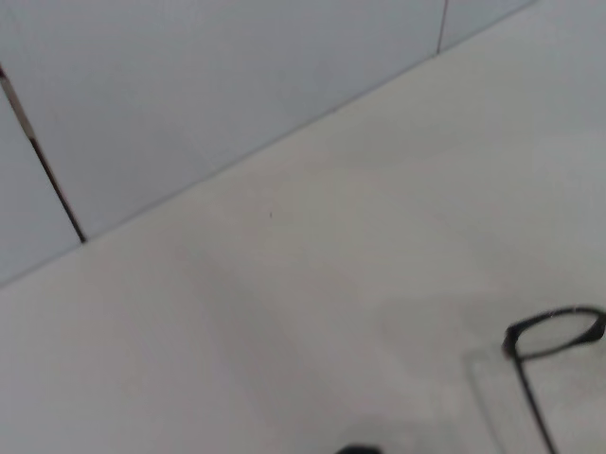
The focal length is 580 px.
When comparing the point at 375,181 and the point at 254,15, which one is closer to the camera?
the point at 254,15

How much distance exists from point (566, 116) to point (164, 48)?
1.203ft

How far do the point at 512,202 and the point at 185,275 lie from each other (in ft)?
0.894

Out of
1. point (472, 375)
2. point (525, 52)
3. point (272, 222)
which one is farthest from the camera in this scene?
point (525, 52)

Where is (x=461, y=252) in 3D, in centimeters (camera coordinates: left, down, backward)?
(-13.0, 1.8, -45.6)

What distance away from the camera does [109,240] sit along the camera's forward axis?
1.571ft

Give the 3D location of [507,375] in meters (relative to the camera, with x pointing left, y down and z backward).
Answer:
(-0.144, 0.100, -0.399)

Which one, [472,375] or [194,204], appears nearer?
[472,375]

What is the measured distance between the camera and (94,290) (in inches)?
17.83

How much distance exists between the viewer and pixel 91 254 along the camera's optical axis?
1.551 ft

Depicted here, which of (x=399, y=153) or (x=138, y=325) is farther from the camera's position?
(x=399, y=153)

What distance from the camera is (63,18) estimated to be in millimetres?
334

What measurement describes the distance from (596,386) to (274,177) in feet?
0.971

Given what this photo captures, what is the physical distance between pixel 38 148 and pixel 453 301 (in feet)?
1.019

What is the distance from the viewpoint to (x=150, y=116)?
1.377 ft

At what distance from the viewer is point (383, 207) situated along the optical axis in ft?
1.600

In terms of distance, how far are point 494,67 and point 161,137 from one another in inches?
13.67

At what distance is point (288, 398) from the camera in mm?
395

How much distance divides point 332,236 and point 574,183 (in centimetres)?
20.6

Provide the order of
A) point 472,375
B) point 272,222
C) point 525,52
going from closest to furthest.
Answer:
point 472,375 < point 272,222 < point 525,52

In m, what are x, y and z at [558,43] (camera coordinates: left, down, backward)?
(-0.271, -0.193, -0.605)

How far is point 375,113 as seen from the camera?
21.65 inches

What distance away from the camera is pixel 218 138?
47.9 cm
